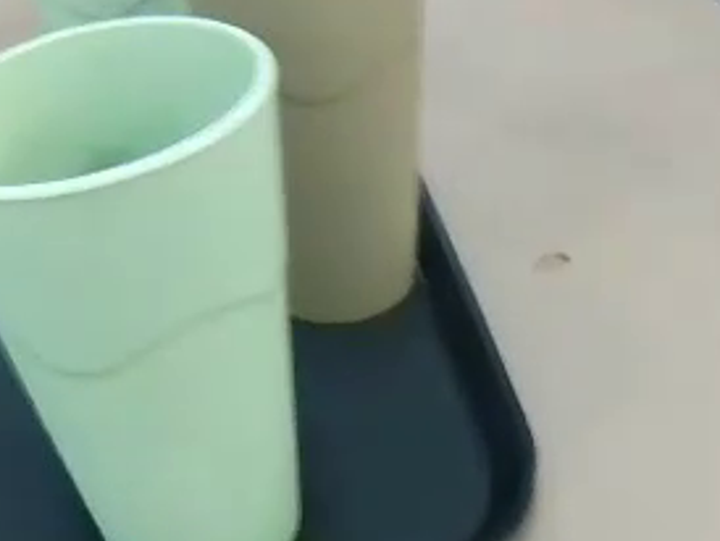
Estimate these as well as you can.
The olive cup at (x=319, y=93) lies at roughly 12.2 in from the camera.
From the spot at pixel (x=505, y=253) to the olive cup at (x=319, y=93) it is 5.6 in.
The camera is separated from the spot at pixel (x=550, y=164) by 18.7 in.
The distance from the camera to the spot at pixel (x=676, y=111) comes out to 20.3 in.
